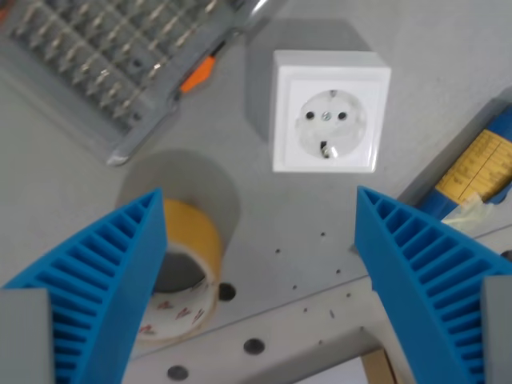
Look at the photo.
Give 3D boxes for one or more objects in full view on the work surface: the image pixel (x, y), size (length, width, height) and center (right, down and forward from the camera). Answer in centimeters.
1. white power socket: [327, 107]; [6.3, 6.2, 5.0]; [3.9, -5.0, 29.2] cm

